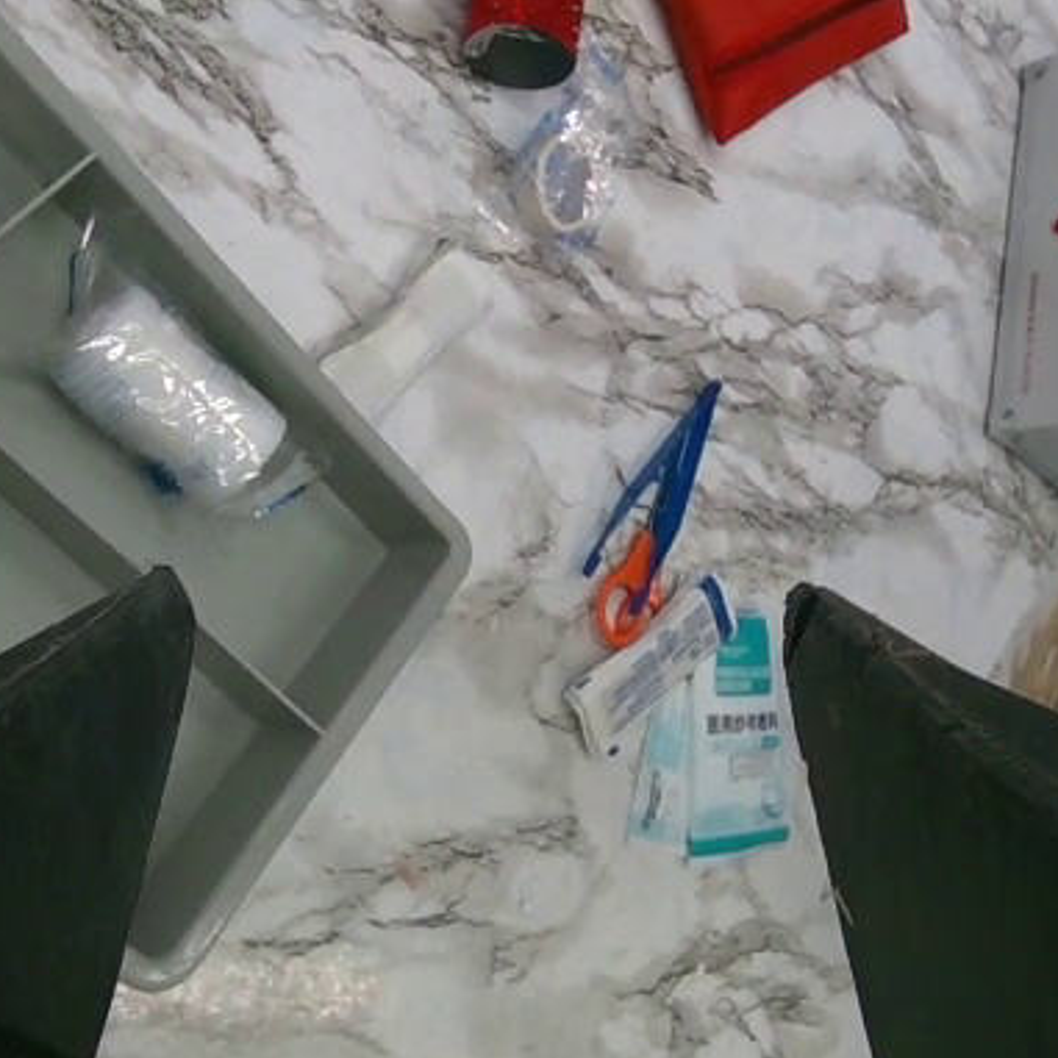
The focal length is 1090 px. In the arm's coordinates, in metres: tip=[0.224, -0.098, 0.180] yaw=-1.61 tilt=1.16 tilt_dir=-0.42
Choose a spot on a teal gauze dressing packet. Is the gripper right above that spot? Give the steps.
Teal gauze dressing packet: at (734, 701)
Going straight down, the gripper lands at: (75, 623)
Offset right in the image ≈ 0.253 m
Offset up in the image ≈ -0.028 m
Image right, in the arm's axes = (cos(yaw), sin(yaw)) = (cos(-1.61), sin(-1.61)) = (-0.039, -0.999)
Image up, in the arm's axes = (-sin(yaw), cos(yaw)) = (0.999, -0.039)
Move = offset right × image right + offset up × image up = 0.253 × (-0.039, -0.999) + (-0.028) × (0.999, -0.039) = (-0.038, -0.252) m
New position = tip + move = (0.224, -0.098) + (-0.038, -0.252) = (0.186, -0.350) m
Length of the move = √((-0.038)² + (-0.252)²) = 0.255 m
Lined up (within 0.02 m)? 0.255 ≥ 0.02, so no
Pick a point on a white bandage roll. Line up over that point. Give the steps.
White bandage roll: at (137, 373)
Going straight down, the gripper lands at: (75, 623)
Offset right in the image ≈ 0.002 m
Offset up in the image ≈ 0.060 m
Image right, in the arm's axes = (cos(yaw), sin(yaw)) = (cos(-1.61), sin(-1.61)) = (-0.039, -0.999)
Image up, in the arm's axes = (-sin(yaw), cos(yaw)) = (0.999, -0.039)
Move = offset right × image right + offset up × image up = 0.002 × (-0.039, -0.999) + 0.060 × (0.999, -0.039) = (0.060, -0.004) m
New position = tip + move = (0.224, -0.098) + (0.060, -0.004) = (0.284, -0.102) m
Length of the move = √(0.060² + (-0.004)²) = 0.060 m
Lined up before the move (within 0.02 m)? 0.060 ≥ 0.02, so no
